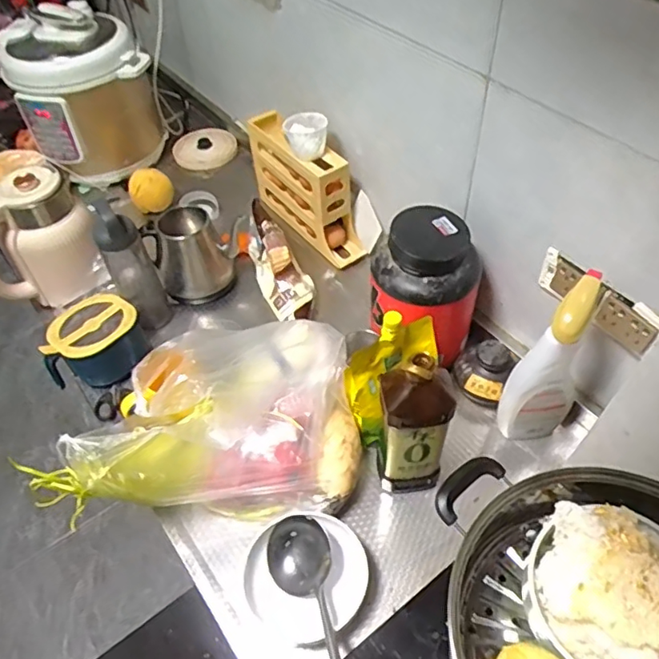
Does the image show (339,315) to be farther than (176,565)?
No

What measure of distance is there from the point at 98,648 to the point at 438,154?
1359 mm

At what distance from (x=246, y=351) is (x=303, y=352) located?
0.09 m

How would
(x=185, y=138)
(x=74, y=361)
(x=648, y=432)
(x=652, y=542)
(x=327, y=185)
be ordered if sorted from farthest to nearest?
(x=185, y=138) → (x=327, y=185) → (x=74, y=361) → (x=648, y=432) → (x=652, y=542)

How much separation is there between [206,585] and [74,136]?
90.2 centimetres

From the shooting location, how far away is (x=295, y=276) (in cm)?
101.1

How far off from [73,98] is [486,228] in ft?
2.69

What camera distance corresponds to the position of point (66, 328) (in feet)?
3.04

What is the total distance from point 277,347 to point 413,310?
20.0 cm

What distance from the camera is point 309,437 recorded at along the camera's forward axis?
0.77 metres

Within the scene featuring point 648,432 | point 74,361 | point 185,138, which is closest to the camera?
point 648,432

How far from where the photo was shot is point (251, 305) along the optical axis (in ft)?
3.55

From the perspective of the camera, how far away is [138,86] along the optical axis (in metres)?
1.23

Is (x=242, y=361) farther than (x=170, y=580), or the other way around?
(x=170, y=580)

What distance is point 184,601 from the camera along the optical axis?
4.620ft

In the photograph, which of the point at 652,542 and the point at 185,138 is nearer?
the point at 652,542

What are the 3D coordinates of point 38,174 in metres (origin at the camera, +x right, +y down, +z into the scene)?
(-0.454, -0.241, 0.906)

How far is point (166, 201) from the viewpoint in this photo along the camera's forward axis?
4.052 ft

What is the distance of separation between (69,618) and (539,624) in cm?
129.2

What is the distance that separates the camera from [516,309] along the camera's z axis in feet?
2.88

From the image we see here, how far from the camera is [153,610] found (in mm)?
1404

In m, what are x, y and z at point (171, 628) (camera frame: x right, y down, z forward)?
(-0.383, 0.729, 1.364)

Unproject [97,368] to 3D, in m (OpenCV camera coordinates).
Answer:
(-0.366, 0.063, 0.903)
